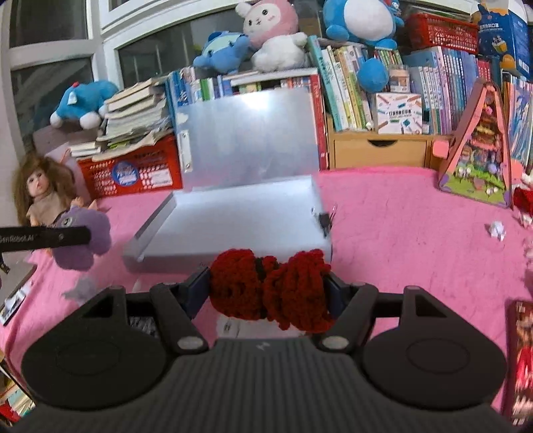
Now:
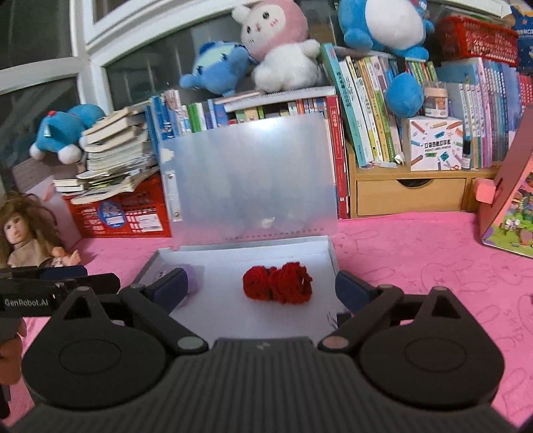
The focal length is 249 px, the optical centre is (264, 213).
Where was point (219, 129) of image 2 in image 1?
[225, 98]
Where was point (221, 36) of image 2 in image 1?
[223, 28]
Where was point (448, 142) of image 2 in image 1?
[409, 111]
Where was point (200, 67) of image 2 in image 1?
[210, 51]
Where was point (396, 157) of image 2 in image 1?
[367, 124]
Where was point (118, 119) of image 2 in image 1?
[140, 89]
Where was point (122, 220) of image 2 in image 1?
[135, 178]
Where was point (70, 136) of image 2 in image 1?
[92, 104]
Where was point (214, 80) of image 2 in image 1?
[222, 61]
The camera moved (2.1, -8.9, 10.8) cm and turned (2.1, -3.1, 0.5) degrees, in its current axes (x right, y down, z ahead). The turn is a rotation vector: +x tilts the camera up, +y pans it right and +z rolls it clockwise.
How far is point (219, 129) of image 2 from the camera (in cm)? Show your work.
Match in image 1: (225, 98)
Lens distortion: too large to triangulate
Depth by eye: about 42.7 cm
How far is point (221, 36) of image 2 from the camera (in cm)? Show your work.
Match in image 1: (223, 28)
Lens distortion: too large to triangulate
Depth by eye: about 57.1 cm
